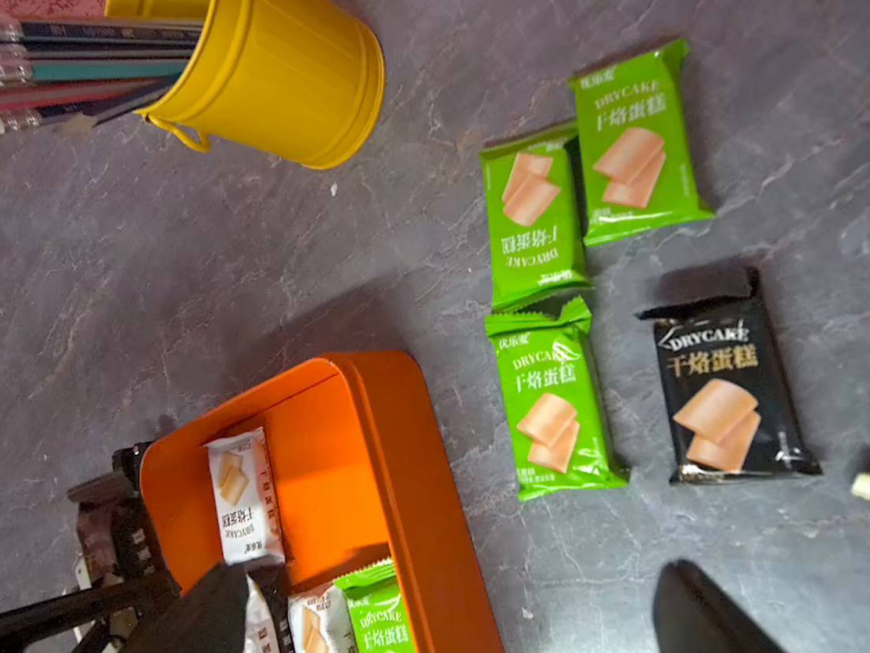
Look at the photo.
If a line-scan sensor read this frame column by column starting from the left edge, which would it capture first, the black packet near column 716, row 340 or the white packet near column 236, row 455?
the white packet
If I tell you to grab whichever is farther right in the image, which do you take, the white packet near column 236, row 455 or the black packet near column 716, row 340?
the black packet
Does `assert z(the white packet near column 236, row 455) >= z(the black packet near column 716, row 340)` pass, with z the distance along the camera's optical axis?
yes
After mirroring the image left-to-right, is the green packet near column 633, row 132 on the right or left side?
left
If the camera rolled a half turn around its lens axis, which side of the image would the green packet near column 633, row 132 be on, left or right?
left
